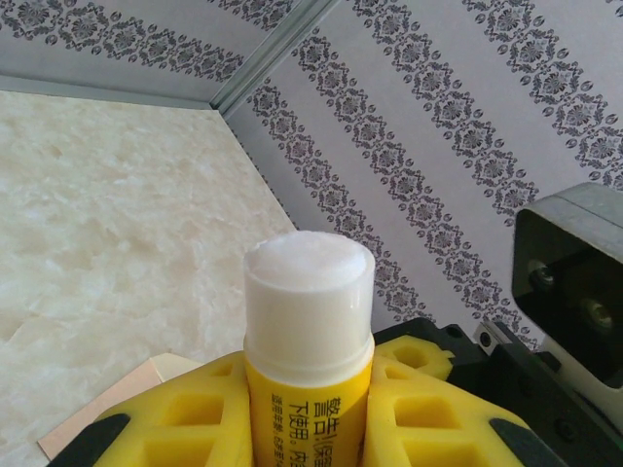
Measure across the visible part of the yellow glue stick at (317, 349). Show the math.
Physical size ≈ 2.4 cm
Opposite edges: (244, 349), (373, 349)
Size in the image = 373 - 244 = 129 px
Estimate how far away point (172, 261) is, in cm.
46.9
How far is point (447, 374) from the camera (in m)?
0.134
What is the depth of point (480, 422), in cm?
6.1
